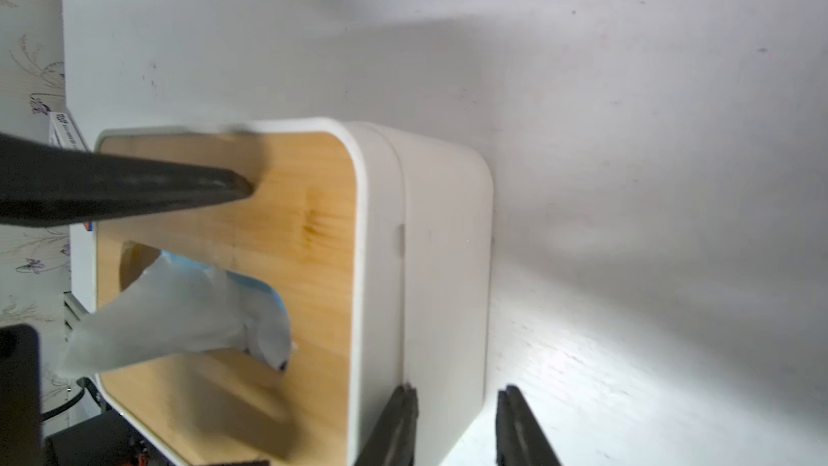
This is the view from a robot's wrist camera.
The horizontal offset in the image from the tool tip to the white tissue paper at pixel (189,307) is 0.095 m left.
The approach-axis offset between the TCP and the white tissue paper is 0.032 m.
